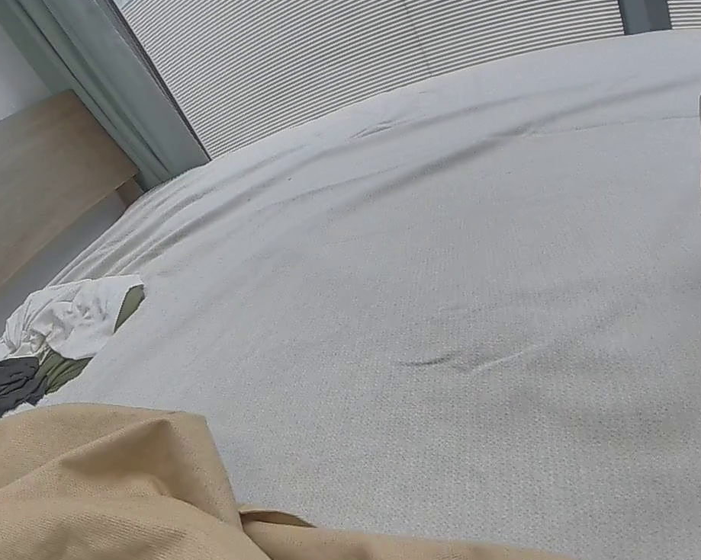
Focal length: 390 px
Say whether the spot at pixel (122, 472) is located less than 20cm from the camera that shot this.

yep

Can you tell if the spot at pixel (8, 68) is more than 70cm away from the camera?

yep

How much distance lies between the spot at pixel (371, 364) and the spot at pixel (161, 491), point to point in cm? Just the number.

13.2

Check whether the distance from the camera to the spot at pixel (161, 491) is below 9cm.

nope

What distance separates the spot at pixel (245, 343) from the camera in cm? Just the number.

28.8

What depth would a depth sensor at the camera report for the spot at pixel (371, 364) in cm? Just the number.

22.0

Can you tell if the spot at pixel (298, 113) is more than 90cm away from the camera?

yep

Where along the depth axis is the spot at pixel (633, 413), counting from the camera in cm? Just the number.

13.9

